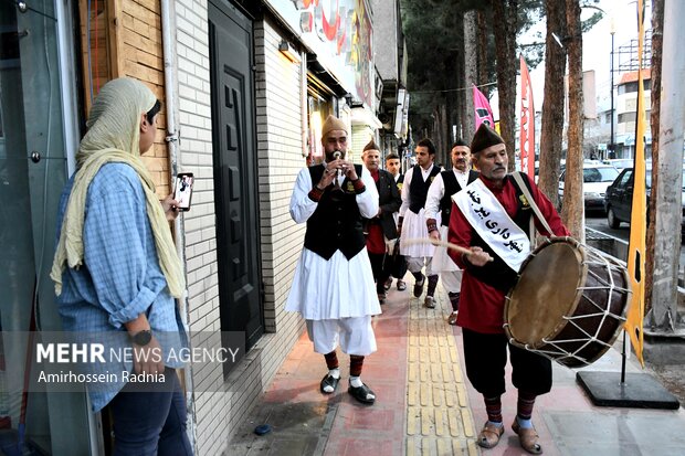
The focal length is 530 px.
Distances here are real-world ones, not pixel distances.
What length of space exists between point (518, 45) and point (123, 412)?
27.4 metres

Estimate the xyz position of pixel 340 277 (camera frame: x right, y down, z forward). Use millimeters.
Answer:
(-12, 362, 3850)

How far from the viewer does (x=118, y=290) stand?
183cm

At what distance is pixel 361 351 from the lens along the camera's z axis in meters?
4.00

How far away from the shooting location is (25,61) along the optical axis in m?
2.19

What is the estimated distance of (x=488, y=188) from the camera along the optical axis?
3.44 meters

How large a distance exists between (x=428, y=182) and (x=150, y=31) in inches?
173

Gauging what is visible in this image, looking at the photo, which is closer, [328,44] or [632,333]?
[632,333]

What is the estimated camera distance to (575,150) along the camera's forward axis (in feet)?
34.6

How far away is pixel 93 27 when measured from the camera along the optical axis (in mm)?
2338

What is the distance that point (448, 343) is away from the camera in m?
5.40

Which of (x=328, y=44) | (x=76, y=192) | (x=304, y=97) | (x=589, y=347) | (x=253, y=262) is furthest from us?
(x=328, y=44)

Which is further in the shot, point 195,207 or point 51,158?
point 195,207

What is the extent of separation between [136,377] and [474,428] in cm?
250

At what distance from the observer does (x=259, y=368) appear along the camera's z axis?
13.3 feet

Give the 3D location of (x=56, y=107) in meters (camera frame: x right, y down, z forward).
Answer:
(-1.24, -0.52, 2.29)

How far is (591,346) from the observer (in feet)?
9.21

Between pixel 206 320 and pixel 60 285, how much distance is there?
1329 millimetres

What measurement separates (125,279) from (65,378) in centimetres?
81

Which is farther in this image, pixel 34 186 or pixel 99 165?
pixel 34 186

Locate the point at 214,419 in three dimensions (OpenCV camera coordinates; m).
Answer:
(-0.77, 1.16, 3.20)

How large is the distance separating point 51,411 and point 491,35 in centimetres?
2762

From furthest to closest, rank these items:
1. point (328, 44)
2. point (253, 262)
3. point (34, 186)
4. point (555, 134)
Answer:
1. point (555, 134)
2. point (328, 44)
3. point (253, 262)
4. point (34, 186)
